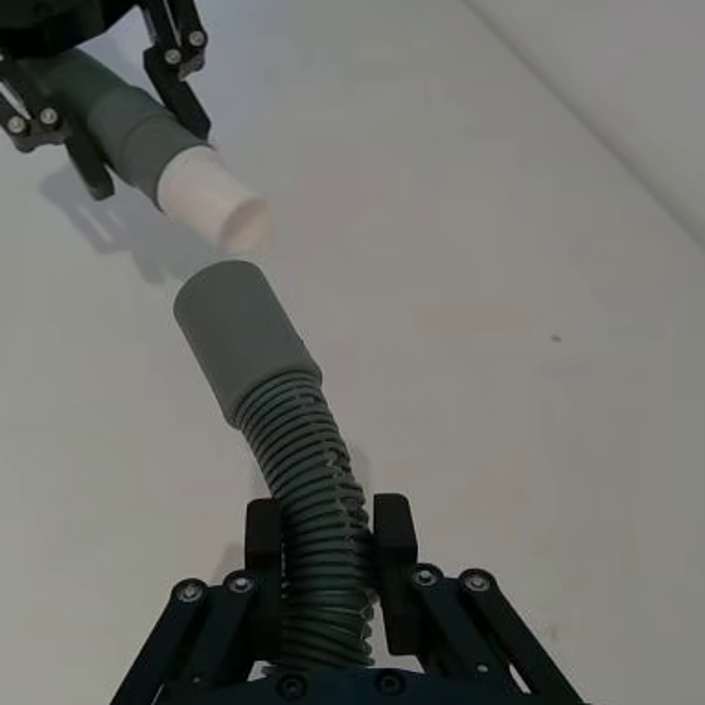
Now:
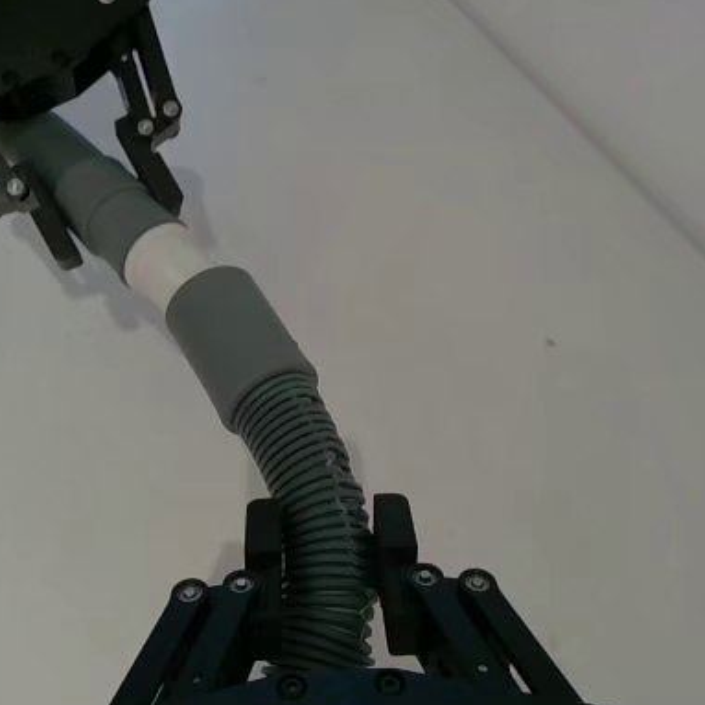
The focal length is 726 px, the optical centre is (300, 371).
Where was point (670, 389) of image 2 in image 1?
[672, 388]
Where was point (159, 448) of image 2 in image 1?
[164, 436]
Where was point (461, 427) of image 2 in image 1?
[463, 421]
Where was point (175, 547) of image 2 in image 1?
[178, 533]
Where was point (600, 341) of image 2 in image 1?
[603, 339]
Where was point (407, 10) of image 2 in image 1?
[417, 10]
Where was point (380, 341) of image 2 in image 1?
[384, 335]
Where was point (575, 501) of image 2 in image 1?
[575, 496]
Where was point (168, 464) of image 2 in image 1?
[173, 452]
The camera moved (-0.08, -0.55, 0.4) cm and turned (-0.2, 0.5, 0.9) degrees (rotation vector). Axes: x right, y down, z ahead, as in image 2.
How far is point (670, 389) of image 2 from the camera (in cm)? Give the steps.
Match in image 1: (672, 388)
Lens distortion: small
Without the rotation = (672, 388) rotated by (0.2, -0.5, -0.9) degrees = (664, 380)
Disparity in y = 380 - 389 = -9 px, too small to triangulate
Estimated depth: about 38.0 cm
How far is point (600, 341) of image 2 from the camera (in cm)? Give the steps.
Match in image 1: (603, 339)
Lens distortion: small
Without the rotation = (603, 339) rotated by (0.2, -0.5, -0.9) degrees = (595, 332)
Disparity in y = 332 - 341 = -9 px, too small to triangulate
Estimated depth: about 38.9 cm
